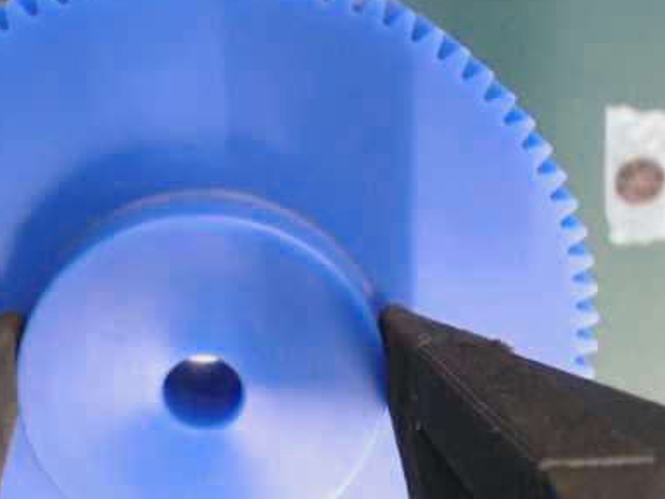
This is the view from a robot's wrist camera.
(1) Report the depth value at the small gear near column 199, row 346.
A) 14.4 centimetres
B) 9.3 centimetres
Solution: A) 14.4 centimetres
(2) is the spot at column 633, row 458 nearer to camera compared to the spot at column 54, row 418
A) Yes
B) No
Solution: A) Yes
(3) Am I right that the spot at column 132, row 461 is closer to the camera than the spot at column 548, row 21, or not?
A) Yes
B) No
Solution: A) Yes
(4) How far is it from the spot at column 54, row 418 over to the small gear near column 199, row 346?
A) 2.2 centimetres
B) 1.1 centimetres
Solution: A) 2.2 centimetres
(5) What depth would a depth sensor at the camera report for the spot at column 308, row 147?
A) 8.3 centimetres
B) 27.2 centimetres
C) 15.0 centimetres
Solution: C) 15.0 centimetres
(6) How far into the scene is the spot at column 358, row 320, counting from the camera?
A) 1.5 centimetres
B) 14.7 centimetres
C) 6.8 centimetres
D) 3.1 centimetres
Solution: B) 14.7 centimetres
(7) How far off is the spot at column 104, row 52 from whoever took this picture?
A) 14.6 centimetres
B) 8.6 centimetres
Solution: A) 14.6 centimetres
